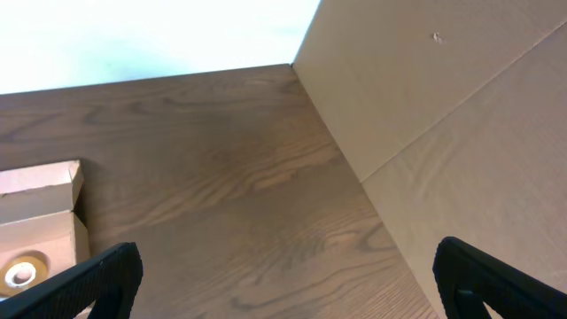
**Of the spot at pixel 519,112 and the spot at pixel 348,290, which is a longer way from the camera?**
The spot at pixel 348,290

**depth from camera for the spot at pixel 493,210**
47.2 cm

**Where along the depth axis is the spot at pixel 269,36, counting from the camera?**
75.3 cm

